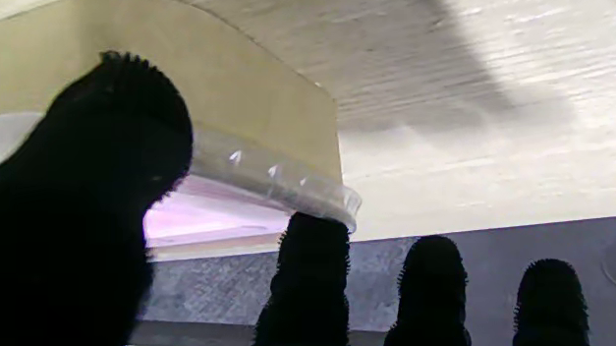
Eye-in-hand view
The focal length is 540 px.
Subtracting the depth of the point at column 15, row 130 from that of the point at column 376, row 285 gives 30.8 centimeters.
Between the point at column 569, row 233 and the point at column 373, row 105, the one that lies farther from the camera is the point at column 569, row 233.
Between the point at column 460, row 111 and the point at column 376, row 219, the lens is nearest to the point at column 460, row 111.
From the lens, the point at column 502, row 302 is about 36.7 centimeters away.
